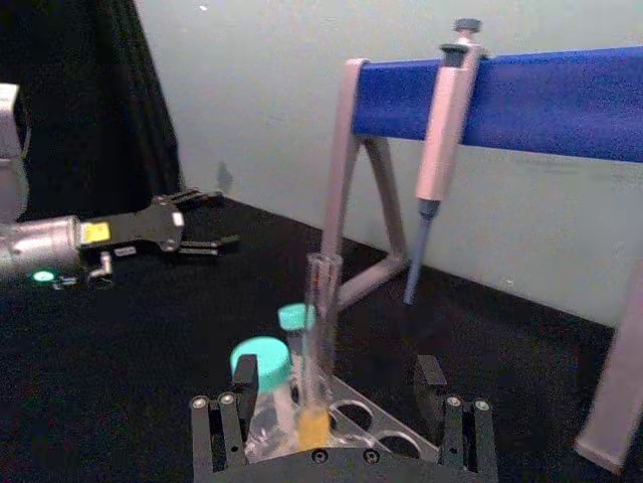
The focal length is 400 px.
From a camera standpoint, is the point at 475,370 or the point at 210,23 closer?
the point at 475,370

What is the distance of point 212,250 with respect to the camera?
0.394 meters

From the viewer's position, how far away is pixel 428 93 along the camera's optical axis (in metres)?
0.340

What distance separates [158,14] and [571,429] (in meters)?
0.966

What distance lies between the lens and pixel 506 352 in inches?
15.19

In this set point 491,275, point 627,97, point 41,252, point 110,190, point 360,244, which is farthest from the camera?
point 110,190

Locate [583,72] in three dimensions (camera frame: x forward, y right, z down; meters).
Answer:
(0.257, 0.173, -0.111)

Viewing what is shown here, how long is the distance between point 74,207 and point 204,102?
0.391m

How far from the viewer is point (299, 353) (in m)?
0.268

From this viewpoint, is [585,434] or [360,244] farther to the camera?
[360,244]

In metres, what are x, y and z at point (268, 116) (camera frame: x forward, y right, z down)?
(0.691, -0.088, -0.220)

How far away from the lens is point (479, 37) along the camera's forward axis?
15.82 inches

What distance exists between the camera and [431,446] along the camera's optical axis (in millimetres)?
226

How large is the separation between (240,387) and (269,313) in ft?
1.103

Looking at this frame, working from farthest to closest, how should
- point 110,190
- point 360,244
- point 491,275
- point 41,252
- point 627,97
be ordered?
point 110,190, point 360,244, point 491,275, point 41,252, point 627,97

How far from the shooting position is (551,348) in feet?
1.264

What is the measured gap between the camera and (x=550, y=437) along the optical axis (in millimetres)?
301

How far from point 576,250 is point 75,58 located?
981 mm

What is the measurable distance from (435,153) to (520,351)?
0.723 ft

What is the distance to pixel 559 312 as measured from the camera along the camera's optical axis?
434 mm

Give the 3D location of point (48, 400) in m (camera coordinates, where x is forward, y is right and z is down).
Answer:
(0.372, -0.257, 0.151)

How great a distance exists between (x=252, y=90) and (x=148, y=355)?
48.1cm

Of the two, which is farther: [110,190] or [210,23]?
[110,190]
